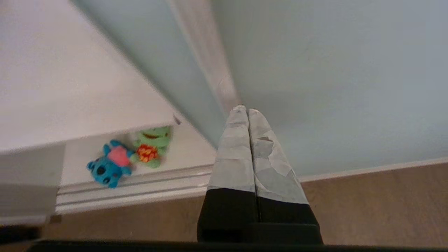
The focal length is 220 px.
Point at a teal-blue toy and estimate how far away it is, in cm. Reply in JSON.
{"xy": [107, 170], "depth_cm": 84.1}
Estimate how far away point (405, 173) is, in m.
0.848
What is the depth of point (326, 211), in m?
0.838
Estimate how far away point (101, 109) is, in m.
0.456
